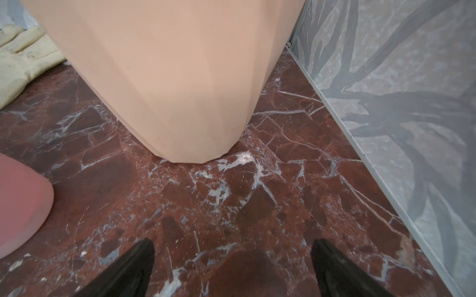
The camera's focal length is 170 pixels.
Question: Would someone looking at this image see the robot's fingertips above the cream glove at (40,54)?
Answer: Nope

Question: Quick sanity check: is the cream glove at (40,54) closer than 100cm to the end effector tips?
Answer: Yep

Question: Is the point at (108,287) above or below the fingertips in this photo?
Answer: Below

